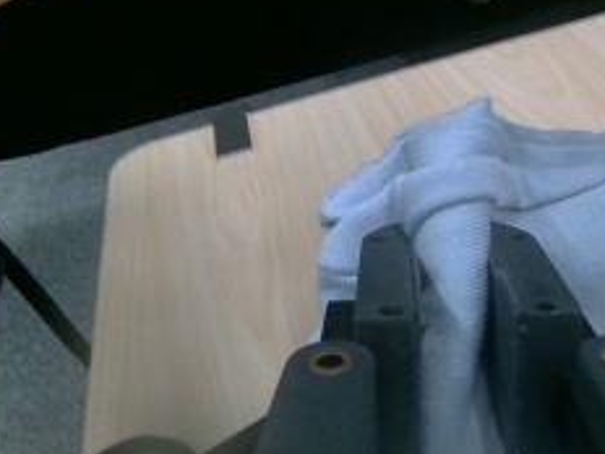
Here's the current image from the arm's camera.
1. If I'm looking through this camera, how far away is the spot at pixel (89, 288)?
(A) 29.0 in
(B) 50.3 in
(B) 50.3 in
2. Out of the spot at pixel (465, 178) and the spot at pixel (585, 116), which is closer in?
(A) the spot at pixel (585, 116)
(B) the spot at pixel (465, 178)
(B) the spot at pixel (465, 178)
3. What is the range offset of the spot at pixel (530, 90) behind the spot at pixel (470, 421)?
(A) 8.9 in
(B) 4.5 in
(A) 8.9 in
4. Find the depth of the spot at pixel (483, 400).
(A) 6.1 in
(B) 3.2 in
(B) 3.2 in
5. camera to the spot at pixel (439, 225) distance pls
(A) 3.7 in
(B) 7.0 in
(A) 3.7 in
6. Please give distance of the spot at pixel (483, 400) from the spot at pixel (89, 288).
(A) 248.1 in
(B) 50.7 in
(C) 86.0 in
(D) 146.1 in
(B) 50.7 in
